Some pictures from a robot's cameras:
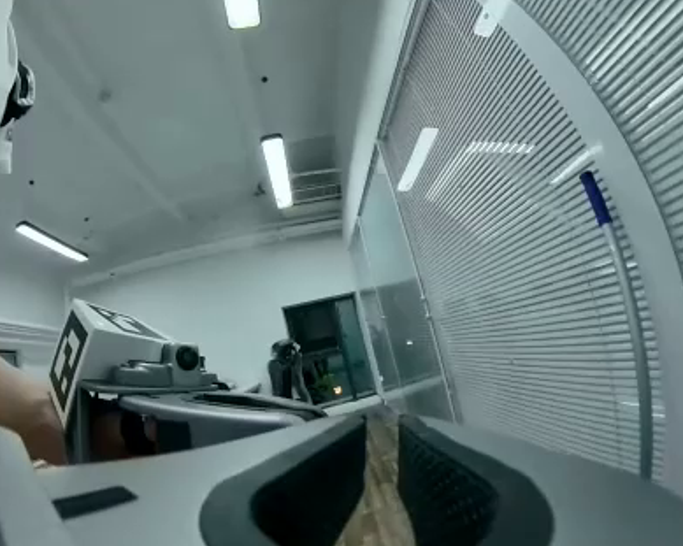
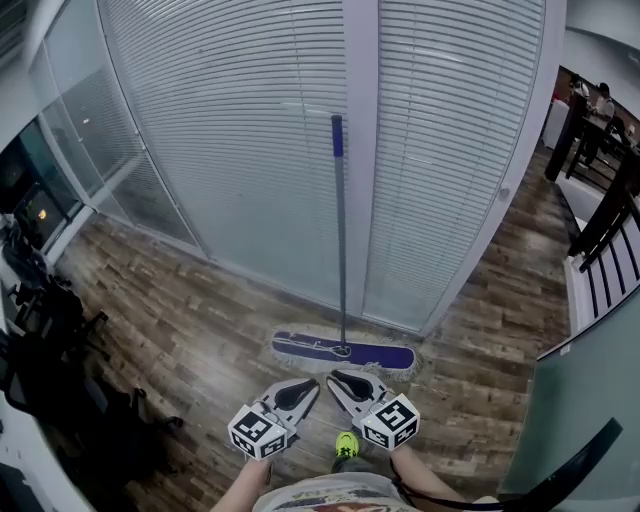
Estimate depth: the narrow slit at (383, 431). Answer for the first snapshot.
2662 millimetres

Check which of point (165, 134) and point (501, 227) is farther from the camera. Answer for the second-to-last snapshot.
point (165, 134)

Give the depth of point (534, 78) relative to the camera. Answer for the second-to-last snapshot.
506 millimetres

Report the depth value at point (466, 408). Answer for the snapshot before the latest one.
1257 millimetres

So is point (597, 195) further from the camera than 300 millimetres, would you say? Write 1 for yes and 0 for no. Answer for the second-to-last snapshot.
1

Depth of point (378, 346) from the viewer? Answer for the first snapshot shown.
3377 millimetres

